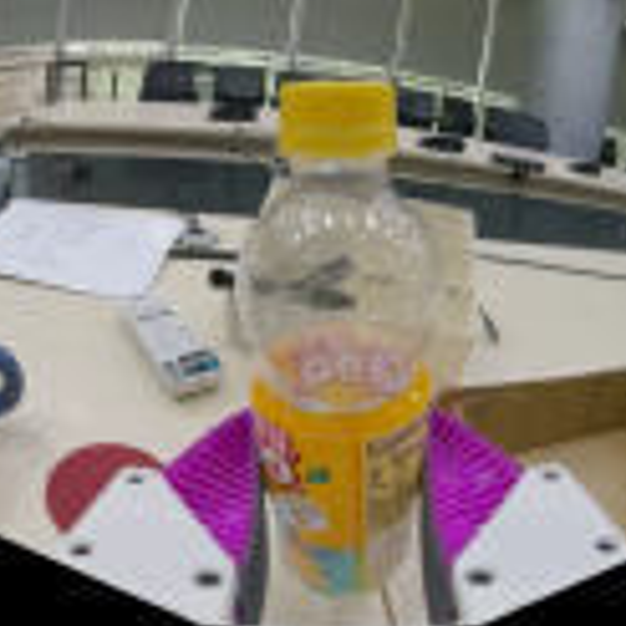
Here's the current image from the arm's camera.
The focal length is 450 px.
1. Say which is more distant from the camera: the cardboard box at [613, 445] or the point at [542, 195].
the point at [542, 195]
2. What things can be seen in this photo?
A plastic bottle, purple gripper fingers, a remote control, papers, a red disc, cardboard, tables, monitors and chairs.
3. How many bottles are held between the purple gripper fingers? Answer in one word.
One
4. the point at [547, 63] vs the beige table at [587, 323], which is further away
the point at [547, 63]
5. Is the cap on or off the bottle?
On the bottle
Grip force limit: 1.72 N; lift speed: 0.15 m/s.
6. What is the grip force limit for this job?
1.72 N
